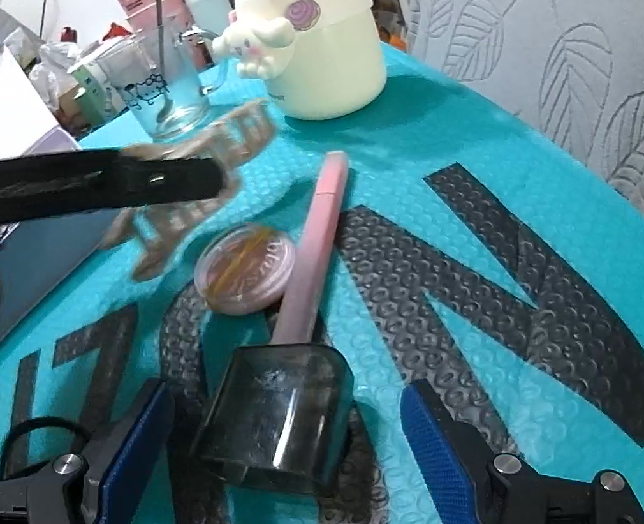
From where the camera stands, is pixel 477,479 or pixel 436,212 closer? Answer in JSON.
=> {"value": "pixel 477,479"}
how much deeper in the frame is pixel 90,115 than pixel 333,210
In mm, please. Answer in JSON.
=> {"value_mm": 263}
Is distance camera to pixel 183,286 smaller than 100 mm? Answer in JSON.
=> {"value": false}
